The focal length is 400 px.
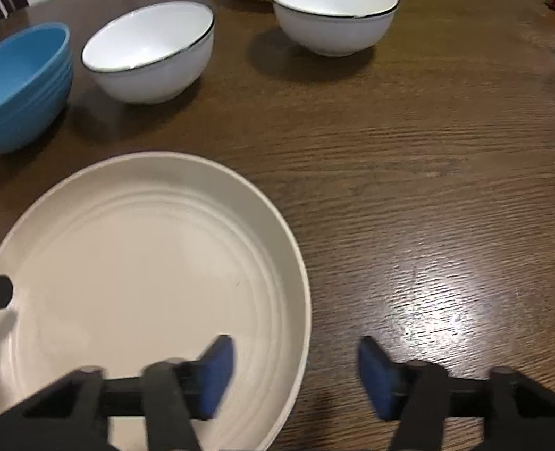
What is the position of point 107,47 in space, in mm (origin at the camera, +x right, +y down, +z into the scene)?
(-154, -162, 306)

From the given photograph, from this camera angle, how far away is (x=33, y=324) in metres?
0.200

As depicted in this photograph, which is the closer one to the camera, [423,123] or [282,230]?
[282,230]

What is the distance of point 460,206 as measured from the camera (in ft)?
0.801

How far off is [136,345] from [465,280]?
193mm

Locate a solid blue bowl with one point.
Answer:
[6, 91]

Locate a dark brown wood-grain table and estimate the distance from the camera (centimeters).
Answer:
(429,165), 26.5 centimeters

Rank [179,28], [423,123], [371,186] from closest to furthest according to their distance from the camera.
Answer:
[371,186], [423,123], [179,28]

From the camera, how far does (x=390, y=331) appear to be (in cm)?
20.1

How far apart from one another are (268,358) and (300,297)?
3.5 centimetres

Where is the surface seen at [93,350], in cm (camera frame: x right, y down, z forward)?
(-10.4, 6.8, 19.6)

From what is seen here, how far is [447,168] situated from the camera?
10.35 inches

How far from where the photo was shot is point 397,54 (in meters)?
0.348

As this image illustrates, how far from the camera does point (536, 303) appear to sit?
20.1cm

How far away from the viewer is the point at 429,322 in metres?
0.202

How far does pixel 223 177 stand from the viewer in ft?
0.712

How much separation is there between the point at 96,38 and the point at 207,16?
0.101 meters

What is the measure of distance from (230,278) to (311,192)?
82mm

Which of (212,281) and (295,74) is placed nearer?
(212,281)
